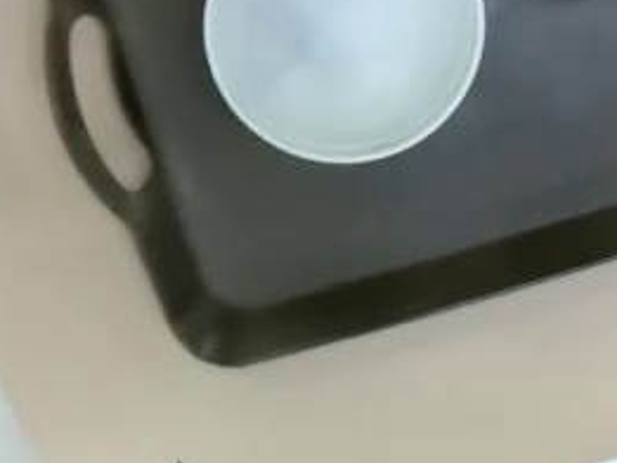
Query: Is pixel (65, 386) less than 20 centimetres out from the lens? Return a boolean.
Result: false
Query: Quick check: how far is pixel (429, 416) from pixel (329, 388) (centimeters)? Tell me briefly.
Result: Straight line: 6.7 centimetres.
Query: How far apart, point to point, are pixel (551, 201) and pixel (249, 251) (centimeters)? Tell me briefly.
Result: Somewhere around 16.3 centimetres.
